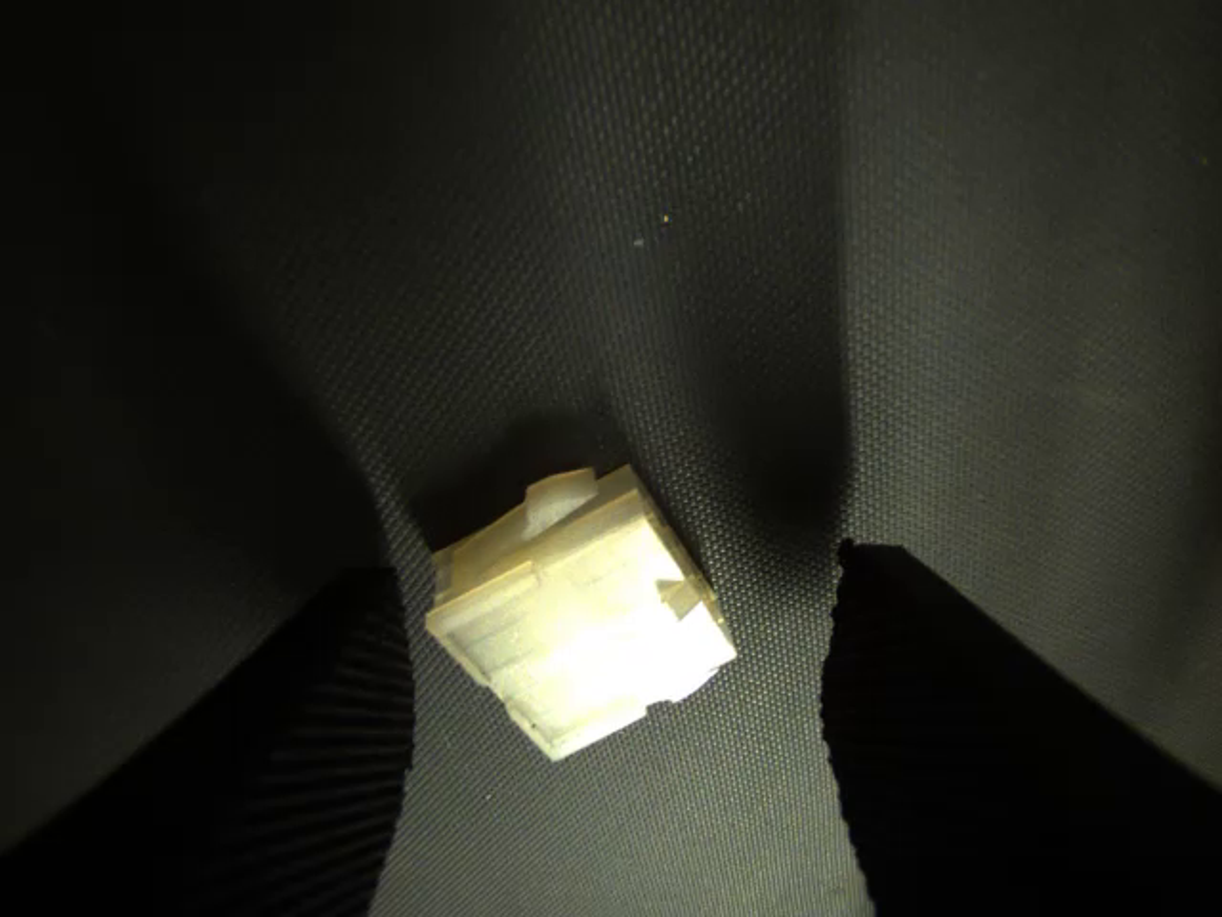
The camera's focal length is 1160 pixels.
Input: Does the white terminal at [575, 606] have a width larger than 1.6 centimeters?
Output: yes
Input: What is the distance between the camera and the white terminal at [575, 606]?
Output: 125 millimeters
